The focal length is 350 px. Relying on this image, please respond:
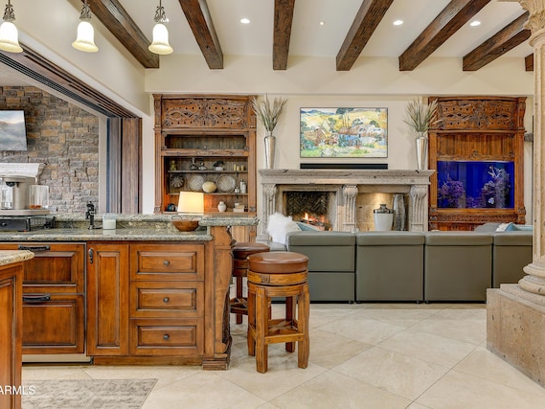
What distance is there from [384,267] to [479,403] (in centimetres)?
188

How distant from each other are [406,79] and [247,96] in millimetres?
2876

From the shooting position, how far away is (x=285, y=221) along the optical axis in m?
3.98

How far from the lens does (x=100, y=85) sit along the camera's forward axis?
457 centimetres

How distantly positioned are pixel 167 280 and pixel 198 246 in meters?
0.31

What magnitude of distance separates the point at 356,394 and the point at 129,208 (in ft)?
17.2

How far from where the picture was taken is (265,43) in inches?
225

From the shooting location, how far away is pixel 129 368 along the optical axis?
240cm

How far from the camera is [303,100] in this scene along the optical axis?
21.1ft

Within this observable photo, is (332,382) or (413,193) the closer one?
(332,382)

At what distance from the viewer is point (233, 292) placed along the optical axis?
4.28m

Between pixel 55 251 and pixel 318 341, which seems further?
pixel 318 341

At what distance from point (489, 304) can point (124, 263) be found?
2.69 m

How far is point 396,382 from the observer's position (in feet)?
7.21

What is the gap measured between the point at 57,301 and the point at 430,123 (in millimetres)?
6327

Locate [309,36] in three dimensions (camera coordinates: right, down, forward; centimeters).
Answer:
(58, -261, 547)

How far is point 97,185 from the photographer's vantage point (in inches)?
273

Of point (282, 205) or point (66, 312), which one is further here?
point (282, 205)

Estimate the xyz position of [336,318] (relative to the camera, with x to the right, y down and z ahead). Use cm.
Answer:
(62, 110, 339)

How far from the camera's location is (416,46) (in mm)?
5481

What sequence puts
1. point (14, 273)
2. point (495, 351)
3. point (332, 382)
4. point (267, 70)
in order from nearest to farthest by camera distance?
point (14, 273)
point (332, 382)
point (495, 351)
point (267, 70)

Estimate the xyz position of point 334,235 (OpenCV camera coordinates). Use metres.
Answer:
(0.67, 0.33, 3.78)

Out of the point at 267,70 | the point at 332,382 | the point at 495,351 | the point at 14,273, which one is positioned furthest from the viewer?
the point at 267,70
